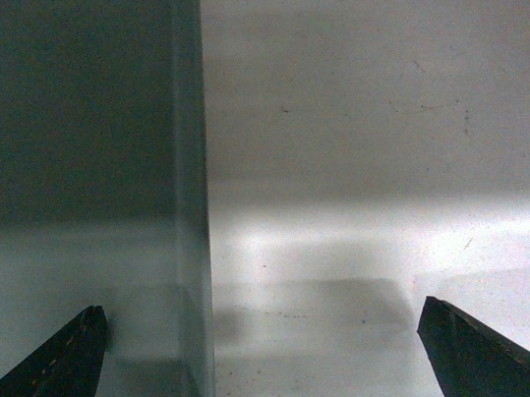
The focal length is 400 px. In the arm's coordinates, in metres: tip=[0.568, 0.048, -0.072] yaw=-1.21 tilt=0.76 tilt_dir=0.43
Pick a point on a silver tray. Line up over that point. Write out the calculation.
Silver tray: at (40, 133)
Where the gripper would land: (261, 317)
Offset right in the picture ≈ -0.064 m
Offset up in the picture ≈ 0.052 m
Picture right, in the arm's axes = (cos(yaw), sin(yaw)) = (cos(-1.21), sin(-1.21)) = (0.353, -0.936)
Picture up, in the arm's axes = (-sin(yaw), cos(yaw)) = (0.936, 0.353)
Move = offset right × picture right + offset up × picture up = -0.064 × (0.353, -0.936) + 0.052 × (0.936, 0.353) = (0.026, 0.078) m
New position = tip + move = (0.568, 0.048) + (0.026, 0.078) = (0.594, 0.126) m
Distance to move = √(0.026² + 0.078²) = 0.082 m
Lined up to begin with (within 0.02 m)? 0.082 ≥ 0.02, so no
